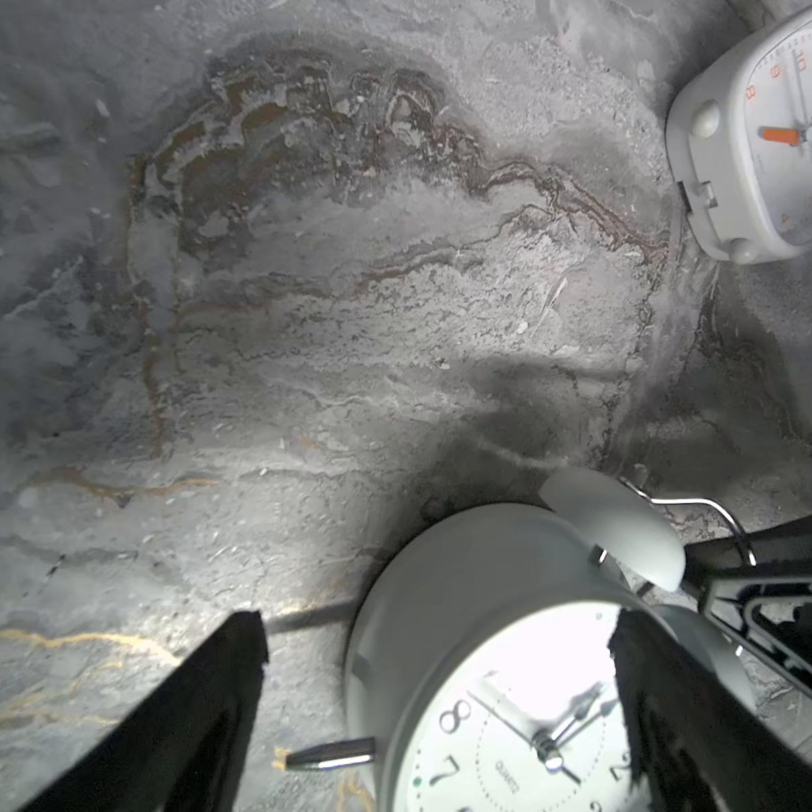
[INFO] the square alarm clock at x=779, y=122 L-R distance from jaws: 0.151 meters right
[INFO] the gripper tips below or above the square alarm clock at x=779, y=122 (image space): below
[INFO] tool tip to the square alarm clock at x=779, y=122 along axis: 0.168 meters
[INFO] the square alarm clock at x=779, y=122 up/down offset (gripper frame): 0.094 meters up
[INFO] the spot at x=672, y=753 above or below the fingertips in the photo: below
